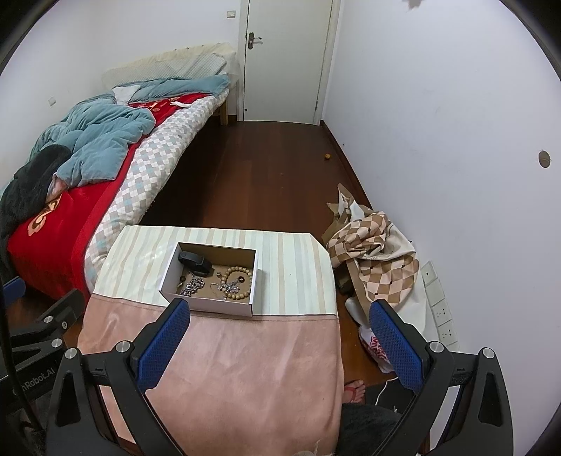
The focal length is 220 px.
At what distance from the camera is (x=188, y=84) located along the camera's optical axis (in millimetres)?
1356

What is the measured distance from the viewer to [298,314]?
42.5cm

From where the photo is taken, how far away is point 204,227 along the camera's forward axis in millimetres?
1128

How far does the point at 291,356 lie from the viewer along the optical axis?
1.207ft

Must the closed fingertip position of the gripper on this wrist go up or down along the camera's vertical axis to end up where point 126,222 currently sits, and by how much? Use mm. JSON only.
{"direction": "up", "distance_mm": 85}

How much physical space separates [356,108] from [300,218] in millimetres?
976

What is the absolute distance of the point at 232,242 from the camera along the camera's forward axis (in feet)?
1.729

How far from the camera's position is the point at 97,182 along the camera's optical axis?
1.858 ft

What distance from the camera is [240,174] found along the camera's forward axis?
146.3cm

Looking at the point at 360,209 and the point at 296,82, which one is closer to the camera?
the point at 360,209

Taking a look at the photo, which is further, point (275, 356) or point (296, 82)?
point (296, 82)

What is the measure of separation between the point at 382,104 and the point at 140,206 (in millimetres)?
1310

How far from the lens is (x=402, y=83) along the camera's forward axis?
2.433ft

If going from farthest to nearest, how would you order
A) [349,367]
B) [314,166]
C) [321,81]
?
[321,81] → [314,166] → [349,367]

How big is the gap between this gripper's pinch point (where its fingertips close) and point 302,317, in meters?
0.321

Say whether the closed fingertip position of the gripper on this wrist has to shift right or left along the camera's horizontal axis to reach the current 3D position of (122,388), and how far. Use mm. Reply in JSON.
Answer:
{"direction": "left", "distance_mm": 52}

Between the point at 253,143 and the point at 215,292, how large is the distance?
1665mm

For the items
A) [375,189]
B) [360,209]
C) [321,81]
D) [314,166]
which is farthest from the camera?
[321,81]

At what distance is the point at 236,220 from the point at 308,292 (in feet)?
2.678

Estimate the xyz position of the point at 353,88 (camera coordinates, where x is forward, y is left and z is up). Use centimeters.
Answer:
(129.9, -57.7, 115.0)

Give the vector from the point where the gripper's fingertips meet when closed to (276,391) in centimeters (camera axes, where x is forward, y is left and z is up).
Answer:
(19.2, 0.5, -24.1)

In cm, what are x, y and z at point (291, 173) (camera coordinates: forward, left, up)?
(152.1, -9.4, 47.1)

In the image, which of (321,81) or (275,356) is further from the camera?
(321,81)

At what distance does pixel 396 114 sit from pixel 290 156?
968 mm

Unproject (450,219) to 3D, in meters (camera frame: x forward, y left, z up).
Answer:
(0.605, -0.626, 0.071)

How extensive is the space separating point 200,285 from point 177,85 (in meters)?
1.844

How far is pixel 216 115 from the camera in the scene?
2.064m
